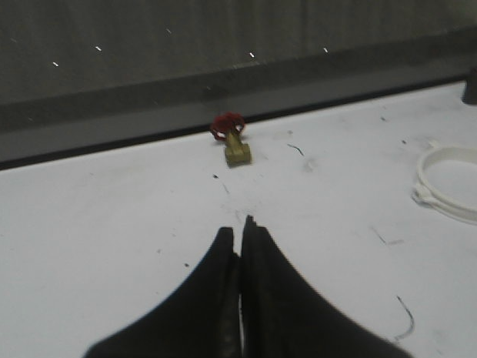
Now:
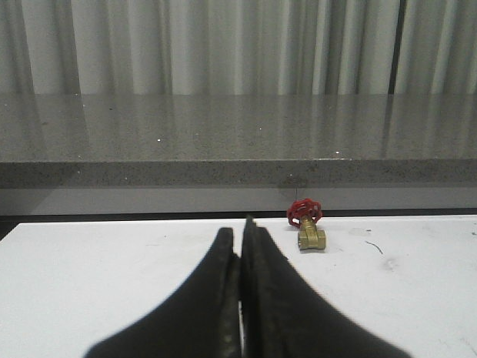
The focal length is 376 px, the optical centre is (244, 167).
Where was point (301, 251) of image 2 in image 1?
[229, 166]
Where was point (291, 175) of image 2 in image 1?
[209, 88]
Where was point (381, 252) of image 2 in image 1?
[301, 154]
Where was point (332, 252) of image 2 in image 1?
[258, 161]
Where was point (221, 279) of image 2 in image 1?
on the gripper
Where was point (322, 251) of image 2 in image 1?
[249, 163]
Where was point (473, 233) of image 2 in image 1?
[382, 119]
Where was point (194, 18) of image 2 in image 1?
out of view
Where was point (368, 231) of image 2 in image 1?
[289, 133]
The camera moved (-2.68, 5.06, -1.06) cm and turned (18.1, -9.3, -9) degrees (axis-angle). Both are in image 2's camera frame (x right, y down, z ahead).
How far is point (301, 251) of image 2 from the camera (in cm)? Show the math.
Same point in image 1: (229, 166)
Lens distortion: small
With the camera's turn undone = (229, 166) rotated by (-18.1, 9.3, 9) degrees = (282, 291)
Parallax in y = 291 - 251 = 40 px
Pixels from centre = 291 - 167 = 124 px
Depth = (focal length * move down - pixels from centre * move ahead) / parallax = (376 * 5.06 - 124 * (-1.06)) / 40 = (1902.56 - (-131.44)) / 40 = 2034 / 40 = 50.9 cm
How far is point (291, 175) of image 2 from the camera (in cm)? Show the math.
Same point in image 1: (209, 88)
Lens distortion: small
With the camera's turn undone = (209, 88) rotated by (-18.1, 9.3, 9) degrees = (274, 208)
Parallax in y = 208 - 175 = 33 px
Pixels from centre = 208 - 167 = 41 px
Depth = (focal length * move down - pixels from centre * move ahead) / parallax = (376 * 5.06 - 41 * (-1.06)) / 33 = (1902.56 - (-43.46)) / 33 = 1946.02 / 33 = 59.0 cm
